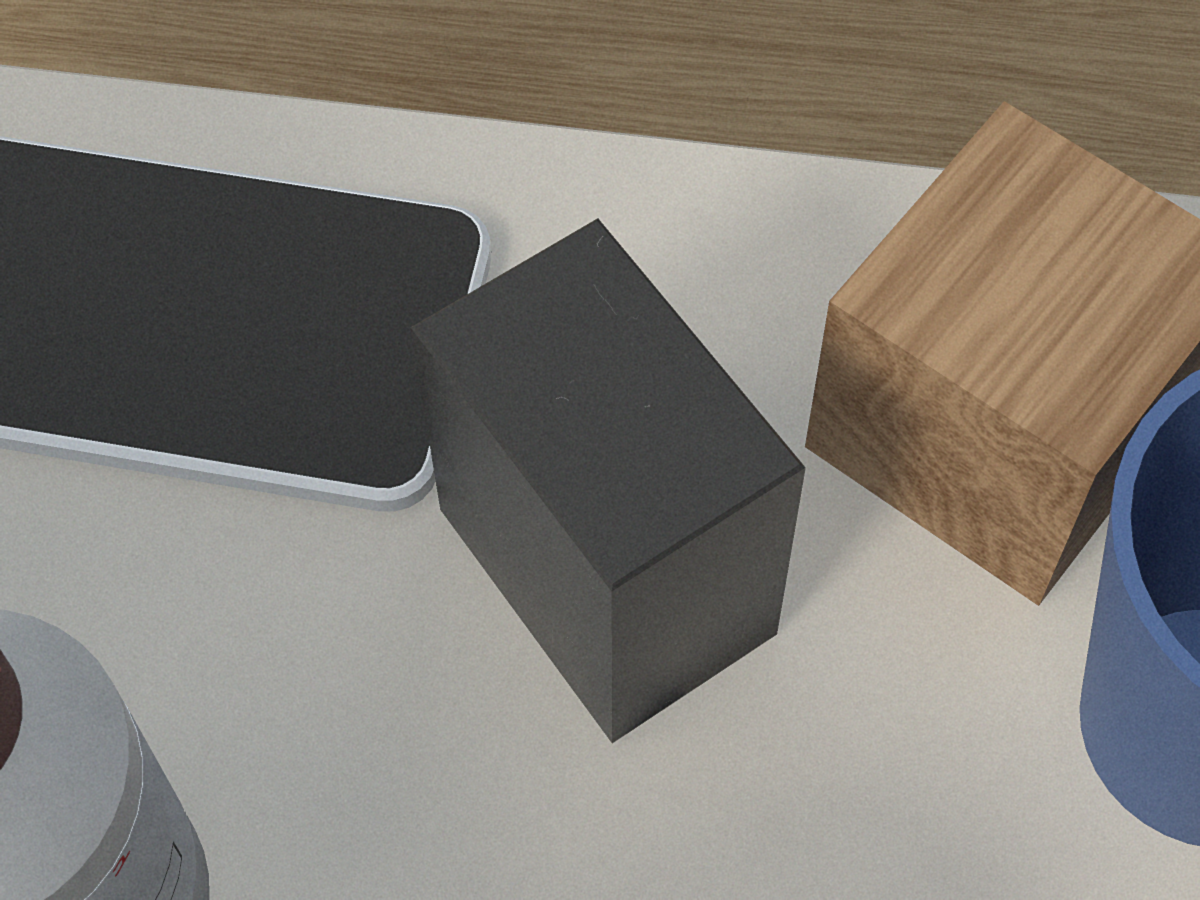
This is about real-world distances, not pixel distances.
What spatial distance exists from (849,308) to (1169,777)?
0.327 feet

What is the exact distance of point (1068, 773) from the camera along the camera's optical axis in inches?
16.12

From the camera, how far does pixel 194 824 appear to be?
0.406m

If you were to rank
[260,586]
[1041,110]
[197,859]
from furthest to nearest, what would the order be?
[1041,110] > [260,586] > [197,859]

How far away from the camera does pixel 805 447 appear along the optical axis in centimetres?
44.2

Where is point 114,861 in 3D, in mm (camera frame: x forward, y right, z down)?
(336, -76, 64)

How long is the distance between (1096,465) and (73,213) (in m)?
0.222

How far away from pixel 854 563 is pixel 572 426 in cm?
9.2

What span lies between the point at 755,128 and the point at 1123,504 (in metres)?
0.962

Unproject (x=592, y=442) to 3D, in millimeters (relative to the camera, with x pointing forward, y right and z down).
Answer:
(360, -1, -1)

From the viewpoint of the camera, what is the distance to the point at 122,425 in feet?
1.431

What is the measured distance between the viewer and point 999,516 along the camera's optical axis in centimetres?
40.9

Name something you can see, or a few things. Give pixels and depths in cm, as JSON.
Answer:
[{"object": "box", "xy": [608, 476], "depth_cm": 35.7}]

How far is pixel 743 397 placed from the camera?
14.33 inches

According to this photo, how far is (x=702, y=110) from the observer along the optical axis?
129.0 cm

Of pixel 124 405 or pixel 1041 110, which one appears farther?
pixel 1041 110

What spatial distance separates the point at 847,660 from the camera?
1.379 ft

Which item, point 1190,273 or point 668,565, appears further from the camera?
point 1190,273
